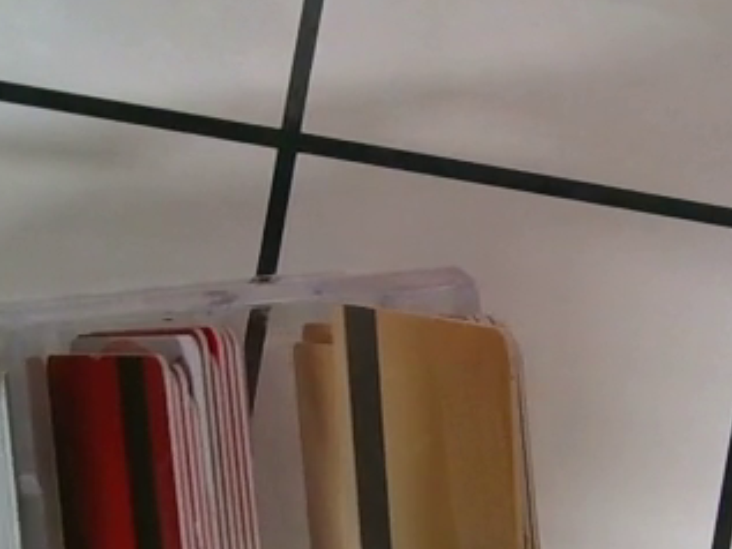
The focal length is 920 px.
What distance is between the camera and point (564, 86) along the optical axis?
0.181m

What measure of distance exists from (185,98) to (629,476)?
117 mm

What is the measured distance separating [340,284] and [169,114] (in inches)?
1.89

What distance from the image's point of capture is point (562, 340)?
18.0cm

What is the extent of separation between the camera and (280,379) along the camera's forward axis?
18.4cm

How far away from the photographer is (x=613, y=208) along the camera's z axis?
18.0cm

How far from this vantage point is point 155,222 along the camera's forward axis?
0.187 metres

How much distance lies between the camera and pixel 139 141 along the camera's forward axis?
7.39 inches

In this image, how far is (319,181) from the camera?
185 millimetres

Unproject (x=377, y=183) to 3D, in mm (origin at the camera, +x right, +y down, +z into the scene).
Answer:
(3, -18, 184)

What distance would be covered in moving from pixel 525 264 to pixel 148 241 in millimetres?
75

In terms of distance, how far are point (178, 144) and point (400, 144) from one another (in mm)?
44

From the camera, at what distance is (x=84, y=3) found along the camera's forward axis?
0.620ft

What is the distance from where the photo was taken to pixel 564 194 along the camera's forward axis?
0.592 ft

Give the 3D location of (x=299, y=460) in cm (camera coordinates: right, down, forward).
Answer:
(-1.3, 3.7, 18.5)

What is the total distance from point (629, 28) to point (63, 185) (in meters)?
0.117

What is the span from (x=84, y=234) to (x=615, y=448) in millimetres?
114

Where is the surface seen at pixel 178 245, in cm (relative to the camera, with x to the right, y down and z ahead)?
(-3.7, -0.6, 18.7)
